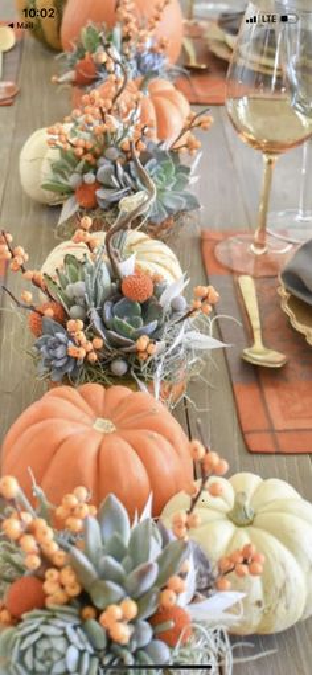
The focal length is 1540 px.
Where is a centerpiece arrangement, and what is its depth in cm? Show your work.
Position in the image: (107, 156)
Edges: (25, 188), (205, 114)
Apparent size = √((205 − 25)² + (188 − 114)²) = 195 px
Real size ≈ 23.4 cm
Depth = focal length × real size / apparent size = 1540 × 23.4 / 195 = 184.8 cm
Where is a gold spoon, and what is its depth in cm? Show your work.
Position in the image: (254, 318)
Edges: (242, 274), (267, 367)
Apparent size = √((267 − 242)² + (367 − 274)²) = 96 px
Real size ≈ 10.4 cm
Depth = focal length × real size / apparent size = 1540 × 10.4 / 96 = 166.8 cm
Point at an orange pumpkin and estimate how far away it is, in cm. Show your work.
Position in the image: (152, 105)
Edges: (74, 88), (188, 115)
Apparent size = √((188 − 74)² + (115 − 88)²) = 117 px
Real size ≈ 16.0 cm
Depth = focal length × real size / apparent size = 1540 × 16.0 / 117 = 210.6 cm
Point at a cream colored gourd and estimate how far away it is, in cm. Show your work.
Position in the image: (134, 244)
Edges: (50, 253), (176, 257)
Apparent size = √((176 − 50)² + (257 − 253)²) = 126 px
Real size ≈ 13.7 cm
Depth = focal length × real size / apparent size = 1540 × 13.7 / 126 = 167.4 cm
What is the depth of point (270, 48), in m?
1.783
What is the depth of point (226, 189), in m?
2.080
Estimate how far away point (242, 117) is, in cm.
183.6
